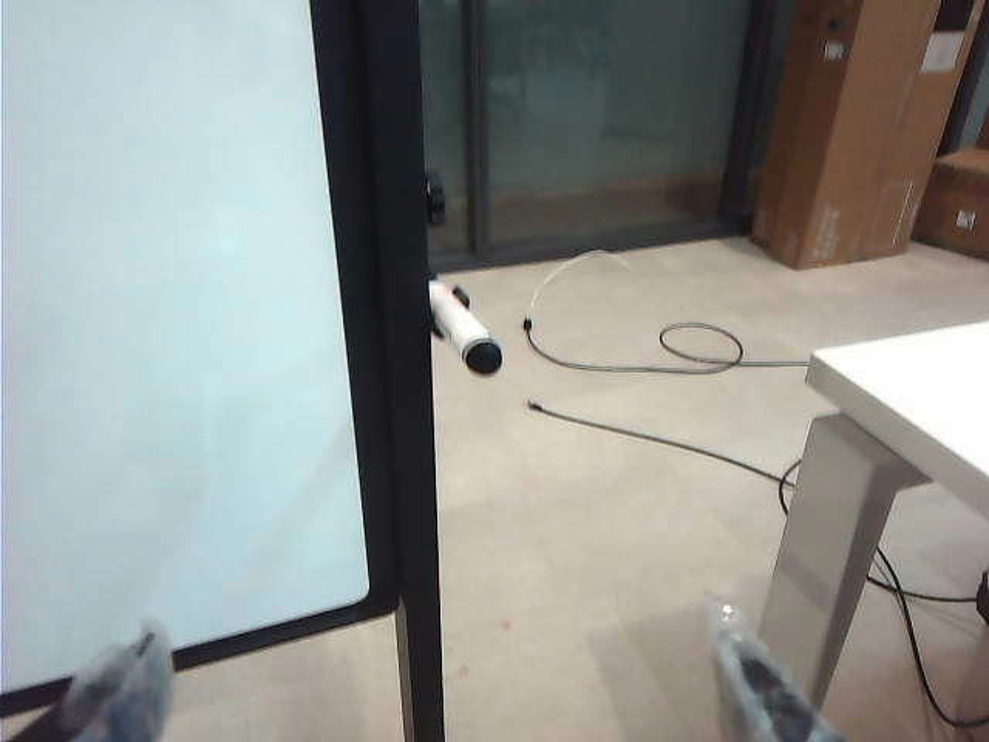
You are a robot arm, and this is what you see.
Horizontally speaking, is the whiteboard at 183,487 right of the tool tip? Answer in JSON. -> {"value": false}
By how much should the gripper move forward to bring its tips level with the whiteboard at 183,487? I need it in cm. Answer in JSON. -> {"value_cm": 17.8}
